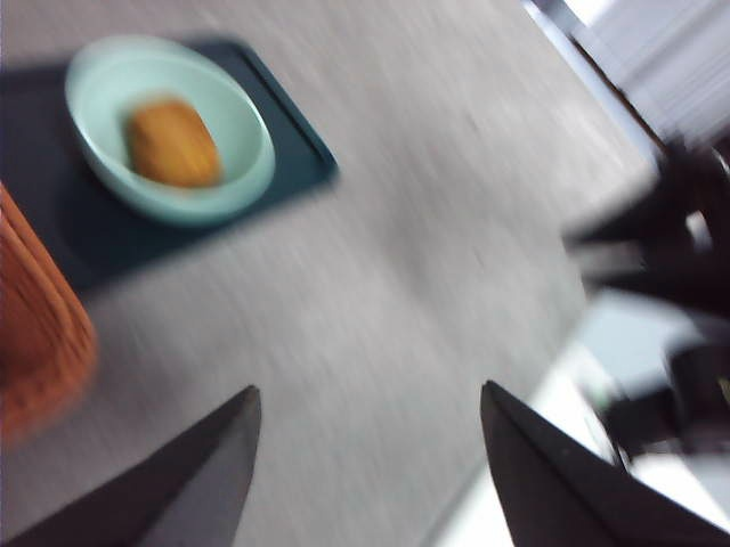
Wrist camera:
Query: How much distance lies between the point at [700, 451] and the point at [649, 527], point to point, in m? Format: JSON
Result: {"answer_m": 0.450}
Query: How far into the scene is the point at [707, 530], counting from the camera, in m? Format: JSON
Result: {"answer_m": 0.067}
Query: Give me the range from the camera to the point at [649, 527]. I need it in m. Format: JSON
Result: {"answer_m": 0.068}
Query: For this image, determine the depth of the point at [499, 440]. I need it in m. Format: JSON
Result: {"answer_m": 0.107}
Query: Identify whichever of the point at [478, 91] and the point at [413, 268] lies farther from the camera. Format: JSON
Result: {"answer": "point at [478, 91]"}
